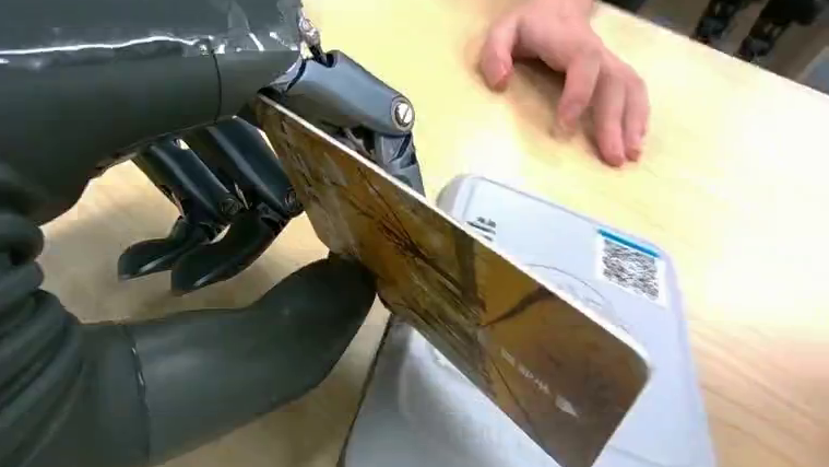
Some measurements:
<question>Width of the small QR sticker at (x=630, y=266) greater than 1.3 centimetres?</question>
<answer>Yes.</answer>
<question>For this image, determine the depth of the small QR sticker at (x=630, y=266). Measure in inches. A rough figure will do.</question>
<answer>~6 inches.</answer>
